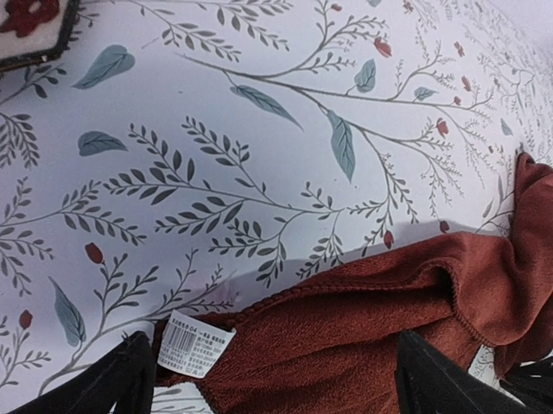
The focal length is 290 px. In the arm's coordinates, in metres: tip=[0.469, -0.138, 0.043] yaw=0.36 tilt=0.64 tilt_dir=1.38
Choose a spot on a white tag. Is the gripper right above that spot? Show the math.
White tag: at (193, 344)
Spot straight below the gripper: (252, 327)
Gap right in the image ~ -0.026 m
Gap up in the image ~ -0.004 m
Image right, in the arm's axes = (cos(yaw), sin(yaw)) = (cos(0.36), sin(0.36)) = (0.936, 0.352)
Image up, in the arm's axes = (-sin(yaw), cos(yaw)) = (-0.352, 0.936)
Move = gap right * image right + gap up * image up = -0.026 * (0.936, 0.352) + (-0.004) * (-0.352, 0.936) = (-0.023, -0.013) m
New position = tip + move = (0.469, -0.138) + (-0.023, -0.013) = (0.446, -0.151) m
Distance to move = sqrt((-0.023)**2 + (-0.013)**2) = 0.026 m
Lined up (within 0.02 m)? 0.026 >= 0.02, so no
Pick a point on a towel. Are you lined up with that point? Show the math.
Towel: at (314, 347)
Spot straight below the gripper: (252, 327)
Gap right in the image ~ 0.030 m
Gap up in the image ~ -0.014 m
Image right, in the arm's axes = (cos(yaw), sin(yaw)) = (cos(0.36), sin(0.36)) = (0.936, 0.352)
Image up, in the arm's axes = (-sin(yaw), cos(yaw)) = (-0.352, 0.936)
Move = gap right * image right + gap up * image up = 0.030 * (0.936, 0.352) + (-0.014) * (-0.352, 0.936) = (0.033, -0.003) m
New position = tip + move = (0.469, -0.138) + (0.033, -0.003) = (0.502, -0.141) m
Distance to move = sqrt(0.033**2 + (-0.003)**2) = 0.033 m
Lined up (within 0.02 m)? 0.033 >= 0.02, so no
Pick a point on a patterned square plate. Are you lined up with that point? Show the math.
Patterned square plate: at (39, 39)
Spot straight below the gripper: (252, 327)
Gap right in the image ~ -0.103 m
Gap up in the image ~ 0.124 m
Image right, in the arm's axes = (cos(yaw), sin(yaw)) = (cos(0.36), sin(0.36)) = (0.936, 0.352)
Image up, in the arm's axes = (-sin(yaw), cos(yaw)) = (-0.352, 0.936)
Move = gap right * image right + gap up * image up = -0.103 * (0.936, 0.352) + 0.124 * (-0.352, 0.936) = (-0.140, 0.080) m
New position = tip + move = (0.469, -0.138) + (-0.140, 0.080) = (0.329, -0.058) m
Distance to move = sqrt((-0.140)**2 + 0.080**2) = 0.161 m
Lined up (within 0.02 m)? 0.161 >= 0.02, so no
